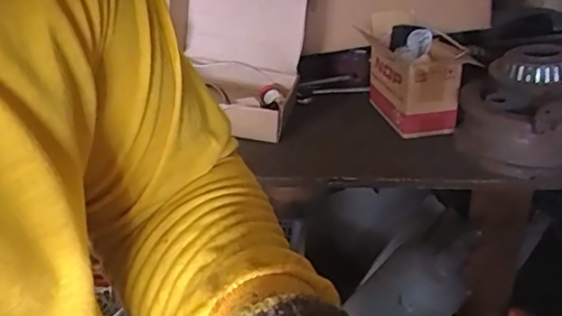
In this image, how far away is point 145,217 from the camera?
292 millimetres

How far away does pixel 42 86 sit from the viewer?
184mm

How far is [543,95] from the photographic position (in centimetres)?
82.3

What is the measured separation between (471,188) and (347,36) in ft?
1.50

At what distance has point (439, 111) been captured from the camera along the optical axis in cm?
99.1

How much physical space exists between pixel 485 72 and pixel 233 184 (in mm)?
761

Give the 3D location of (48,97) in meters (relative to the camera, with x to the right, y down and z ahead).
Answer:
(-0.080, -0.021, 0.186)

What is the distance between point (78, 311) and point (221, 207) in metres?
0.09

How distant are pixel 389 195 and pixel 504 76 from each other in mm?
574

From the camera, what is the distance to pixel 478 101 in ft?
2.96

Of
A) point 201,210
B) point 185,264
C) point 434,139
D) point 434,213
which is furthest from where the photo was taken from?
point 434,213

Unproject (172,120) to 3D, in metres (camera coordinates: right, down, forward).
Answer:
(-0.056, -0.019, 0.275)

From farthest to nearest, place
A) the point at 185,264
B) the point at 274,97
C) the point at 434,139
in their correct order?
the point at 274,97, the point at 434,139, the point at 185,264

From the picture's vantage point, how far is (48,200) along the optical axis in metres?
0.18

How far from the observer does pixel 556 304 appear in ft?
4.44

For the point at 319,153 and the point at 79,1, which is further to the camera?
the point at 319,153

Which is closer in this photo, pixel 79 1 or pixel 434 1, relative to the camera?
pixel 79 1

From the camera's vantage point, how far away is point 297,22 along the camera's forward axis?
1.06 metres

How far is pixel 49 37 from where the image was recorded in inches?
7.30

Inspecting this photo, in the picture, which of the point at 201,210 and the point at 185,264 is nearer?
the point at 185,264

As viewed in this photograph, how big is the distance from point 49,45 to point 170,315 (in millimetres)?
129

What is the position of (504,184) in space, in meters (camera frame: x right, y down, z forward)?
(0.361, 0.043, 0.847)

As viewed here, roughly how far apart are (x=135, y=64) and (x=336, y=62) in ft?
3.50
